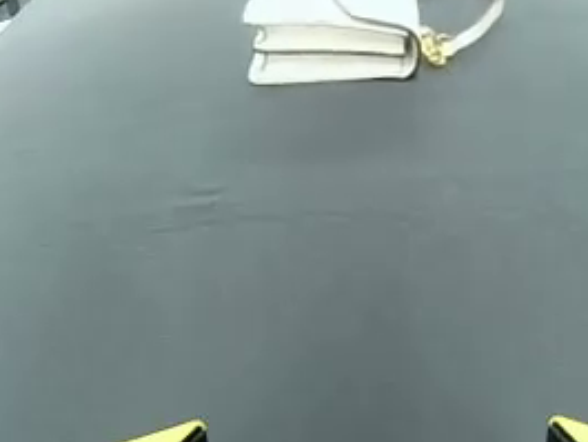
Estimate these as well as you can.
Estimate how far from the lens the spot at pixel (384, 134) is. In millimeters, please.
311 mm or so.
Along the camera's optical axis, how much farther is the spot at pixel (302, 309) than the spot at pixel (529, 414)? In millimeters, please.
Around 54 mm, I think.
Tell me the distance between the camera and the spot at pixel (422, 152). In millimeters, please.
The depth is 296 mm.
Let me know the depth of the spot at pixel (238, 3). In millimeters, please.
Approximately 483 mm.
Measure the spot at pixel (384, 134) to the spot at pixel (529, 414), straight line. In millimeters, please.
approx 201 mm
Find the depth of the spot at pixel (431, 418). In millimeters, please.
It's about 191 mm away.
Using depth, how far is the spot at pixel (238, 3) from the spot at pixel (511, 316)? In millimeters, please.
Somewhere around 432 mm.
